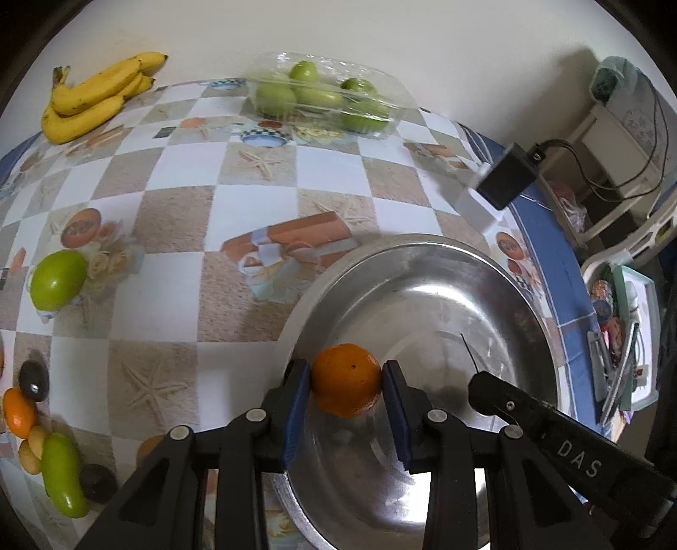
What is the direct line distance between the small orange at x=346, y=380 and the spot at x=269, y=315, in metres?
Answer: It's about 0.066 metres.
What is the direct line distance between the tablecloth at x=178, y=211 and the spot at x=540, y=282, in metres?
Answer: It's about 0.378 metres.
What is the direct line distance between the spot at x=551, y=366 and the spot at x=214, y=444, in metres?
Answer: It's about 0.234 metres.
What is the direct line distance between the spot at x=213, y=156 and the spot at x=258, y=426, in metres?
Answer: It's about 0.217 metres.
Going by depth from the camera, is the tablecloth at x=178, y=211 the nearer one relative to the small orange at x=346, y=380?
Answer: no
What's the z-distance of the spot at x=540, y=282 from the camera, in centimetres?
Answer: 25.1 centimetres, roughly.
